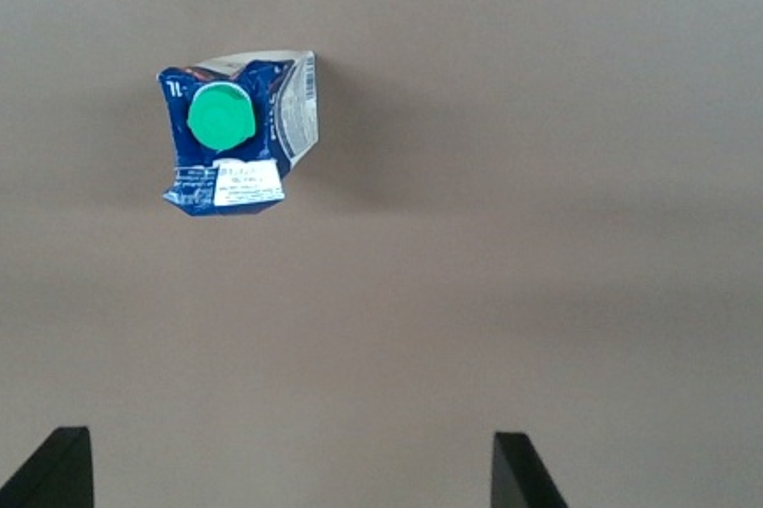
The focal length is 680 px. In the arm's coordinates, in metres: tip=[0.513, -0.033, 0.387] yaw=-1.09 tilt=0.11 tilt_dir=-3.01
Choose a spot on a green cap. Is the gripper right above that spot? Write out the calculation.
Green cap: pixel (220, 118)
Going straight down, the gripper lands at: (344, 168)
Offset right in the picture ~ -0.055 m
Offset up in the picture ~ 0.060 m
Picture right, in the arm's axes = (cos(yaw), sin(yaw)) = (cos(-1.09), sin(-1.09)) = (0.462, -0.887)
Picture up, in the arm's axes = (-sin(yaw), cos(yaw)) = (0.887, 0.462)
Move = offset right * picture right + offset up * picture up = -0.055 * (0.462, -0.887) + 0.060 * (0.887, 0.462) = (0.028, 0.077) m
Target = tip + move = (0.513, -0.033) + (0.028, 0.077) = (0.541, 0.044) m
Length of the move = sqrt(0.028**2 + 0.077**2) = 0.082 m
Lined up (within 0.02 m)? 0.082 >= 0.02, so no
